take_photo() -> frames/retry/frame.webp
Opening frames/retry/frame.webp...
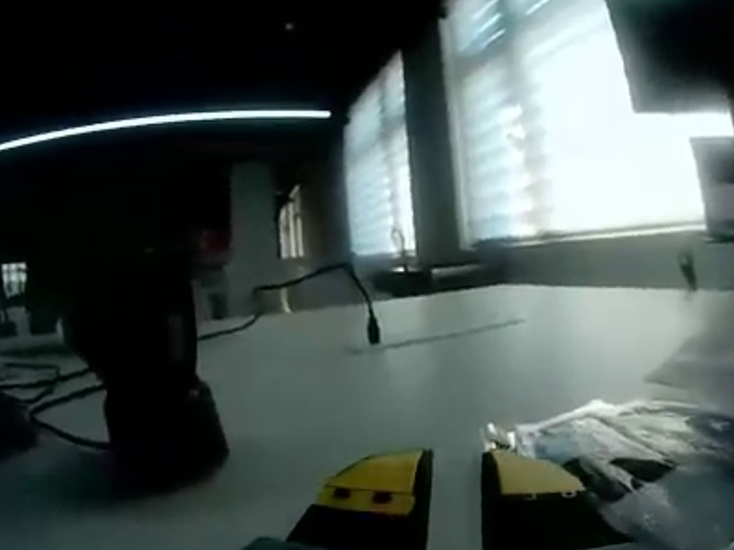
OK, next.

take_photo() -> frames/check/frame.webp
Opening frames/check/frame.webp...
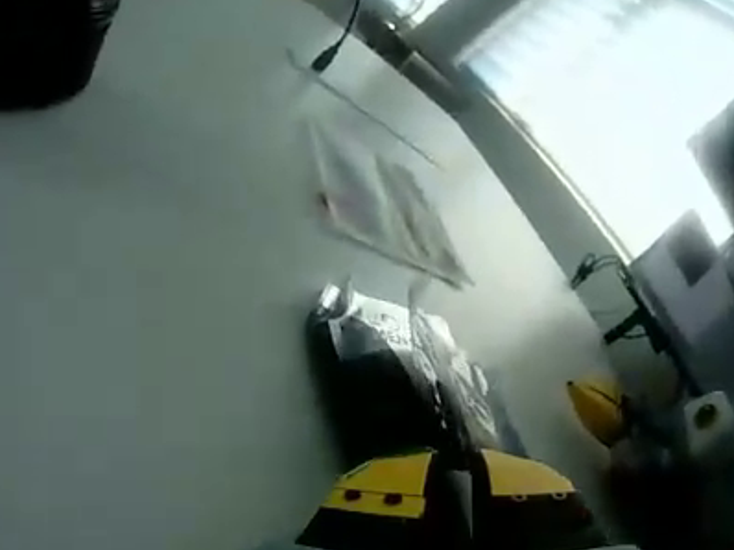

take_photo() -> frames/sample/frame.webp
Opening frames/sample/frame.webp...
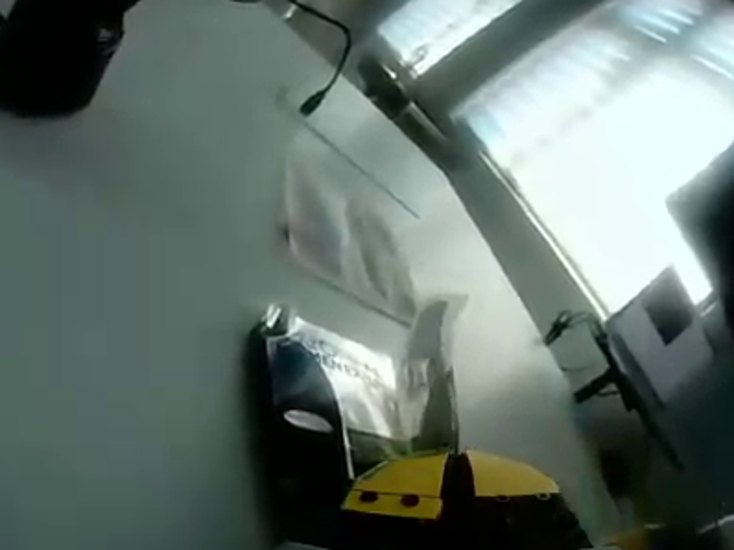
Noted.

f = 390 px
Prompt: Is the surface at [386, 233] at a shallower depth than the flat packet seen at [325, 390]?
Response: no

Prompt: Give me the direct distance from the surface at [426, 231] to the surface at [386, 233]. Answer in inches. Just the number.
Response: 7.2

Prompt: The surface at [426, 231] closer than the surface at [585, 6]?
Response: yes

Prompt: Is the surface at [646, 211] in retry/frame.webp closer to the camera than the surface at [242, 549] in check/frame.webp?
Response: no

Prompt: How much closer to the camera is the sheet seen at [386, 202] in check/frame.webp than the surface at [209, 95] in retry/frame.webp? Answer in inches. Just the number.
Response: 124.5

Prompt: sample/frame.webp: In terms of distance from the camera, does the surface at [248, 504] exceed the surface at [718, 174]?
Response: no

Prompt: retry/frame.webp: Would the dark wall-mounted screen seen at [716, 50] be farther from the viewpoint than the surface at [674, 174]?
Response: no

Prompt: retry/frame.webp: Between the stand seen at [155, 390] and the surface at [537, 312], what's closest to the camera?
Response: stand seen at [155, 390]

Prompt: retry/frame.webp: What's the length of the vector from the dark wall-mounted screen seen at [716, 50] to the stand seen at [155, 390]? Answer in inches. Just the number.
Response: 50.0

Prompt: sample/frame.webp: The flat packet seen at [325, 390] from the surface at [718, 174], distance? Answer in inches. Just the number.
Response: 37.7

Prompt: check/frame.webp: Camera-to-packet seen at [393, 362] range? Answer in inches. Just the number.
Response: 6.3

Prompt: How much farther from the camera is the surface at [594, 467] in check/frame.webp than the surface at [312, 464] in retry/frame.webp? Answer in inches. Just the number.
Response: 1.9

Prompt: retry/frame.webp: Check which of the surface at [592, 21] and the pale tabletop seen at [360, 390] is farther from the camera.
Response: surface at [592, 21]

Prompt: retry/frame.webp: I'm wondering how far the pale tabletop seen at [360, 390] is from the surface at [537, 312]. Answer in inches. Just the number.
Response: 18.9

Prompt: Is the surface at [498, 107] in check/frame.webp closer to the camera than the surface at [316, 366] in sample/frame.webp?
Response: no

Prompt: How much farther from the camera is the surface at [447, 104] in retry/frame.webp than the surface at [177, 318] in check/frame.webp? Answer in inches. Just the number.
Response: 93.8

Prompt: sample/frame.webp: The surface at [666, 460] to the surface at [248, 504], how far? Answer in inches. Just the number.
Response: 41.1

